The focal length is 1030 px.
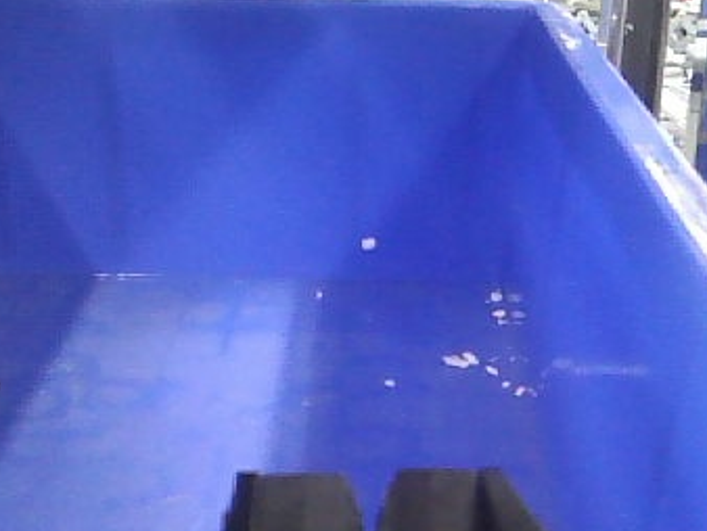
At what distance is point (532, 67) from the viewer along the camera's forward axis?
0.533 m

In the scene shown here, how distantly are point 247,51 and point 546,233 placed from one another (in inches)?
7.42

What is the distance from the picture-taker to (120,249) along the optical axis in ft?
1.959

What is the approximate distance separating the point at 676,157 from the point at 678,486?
4.37 inches

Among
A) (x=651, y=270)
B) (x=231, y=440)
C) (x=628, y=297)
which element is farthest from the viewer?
(x=231, y=440)

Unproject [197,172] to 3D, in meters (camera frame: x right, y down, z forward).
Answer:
(-0.087, -0.052, 0.578)

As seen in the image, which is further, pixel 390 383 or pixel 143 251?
pixel 143 251

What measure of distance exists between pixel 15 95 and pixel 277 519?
51.1 cm

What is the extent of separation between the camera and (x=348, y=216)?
1.926 feet

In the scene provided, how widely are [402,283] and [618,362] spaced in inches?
9.88

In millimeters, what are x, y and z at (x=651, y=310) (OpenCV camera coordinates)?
(91, 14, 316)

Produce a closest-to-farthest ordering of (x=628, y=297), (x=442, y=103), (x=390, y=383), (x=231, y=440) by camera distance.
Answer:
1. (x=628, y=297)
2. (x=231, y=440)
3. (x=390, y=383)
4. (x=442, y=103)

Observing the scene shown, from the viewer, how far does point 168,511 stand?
42.3 centimetres

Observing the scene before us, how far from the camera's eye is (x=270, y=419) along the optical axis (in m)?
0.480

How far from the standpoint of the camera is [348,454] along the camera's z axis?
45.7 cm

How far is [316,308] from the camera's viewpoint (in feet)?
1.876

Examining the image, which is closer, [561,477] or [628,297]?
[628,297]

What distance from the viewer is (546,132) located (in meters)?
0.491

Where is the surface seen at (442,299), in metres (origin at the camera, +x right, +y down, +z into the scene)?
(0.050, 0.019, 0.580)

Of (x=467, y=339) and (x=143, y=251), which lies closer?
(x=467, y=339)

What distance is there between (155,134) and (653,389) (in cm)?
34.4

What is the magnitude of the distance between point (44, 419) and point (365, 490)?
153mm

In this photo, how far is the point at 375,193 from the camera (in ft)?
1.908
